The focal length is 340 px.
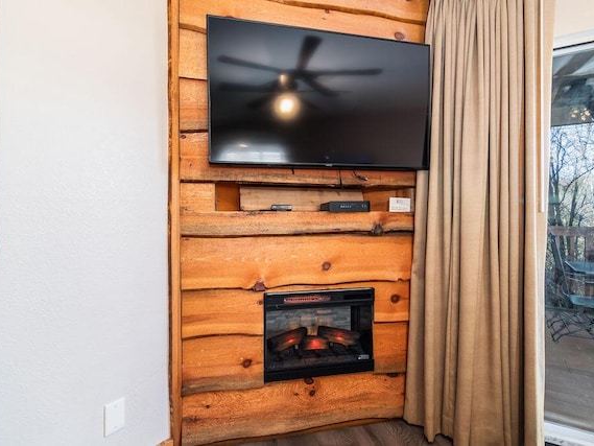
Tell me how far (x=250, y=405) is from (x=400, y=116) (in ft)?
5.51

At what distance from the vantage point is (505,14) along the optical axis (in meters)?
1.55

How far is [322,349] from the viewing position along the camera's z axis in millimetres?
1868

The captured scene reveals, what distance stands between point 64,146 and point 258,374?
1306 millimetres

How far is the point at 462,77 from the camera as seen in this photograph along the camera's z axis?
1.66 metres

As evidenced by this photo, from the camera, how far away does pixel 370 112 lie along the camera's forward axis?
1.71m

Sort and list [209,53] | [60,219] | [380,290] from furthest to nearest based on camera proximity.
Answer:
[380,290]
[209,53]
[60,219]

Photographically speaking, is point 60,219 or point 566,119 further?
point 566,119

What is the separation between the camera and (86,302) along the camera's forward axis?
1302mm

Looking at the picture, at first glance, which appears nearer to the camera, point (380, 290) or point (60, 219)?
point (60, 219)

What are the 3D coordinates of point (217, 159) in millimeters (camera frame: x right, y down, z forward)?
(-367, -296, 1580)

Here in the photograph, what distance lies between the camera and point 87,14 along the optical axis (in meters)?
1.27

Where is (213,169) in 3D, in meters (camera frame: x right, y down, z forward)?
(-0.40, -0.26, 1.65)

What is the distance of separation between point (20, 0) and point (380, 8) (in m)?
1.56

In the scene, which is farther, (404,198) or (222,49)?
(404,198)

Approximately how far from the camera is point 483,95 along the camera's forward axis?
159 cm

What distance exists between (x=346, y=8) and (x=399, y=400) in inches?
84.9

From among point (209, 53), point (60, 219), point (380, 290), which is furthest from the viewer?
point (380, 290)

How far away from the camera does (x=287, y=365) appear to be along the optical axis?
176 centimetres

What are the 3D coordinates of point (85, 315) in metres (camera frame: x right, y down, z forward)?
(-0.80, 0.35, 1.30)

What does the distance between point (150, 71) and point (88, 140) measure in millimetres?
436

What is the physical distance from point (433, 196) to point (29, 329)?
1.77 meters

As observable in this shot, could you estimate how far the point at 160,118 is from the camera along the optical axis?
5.10 ft
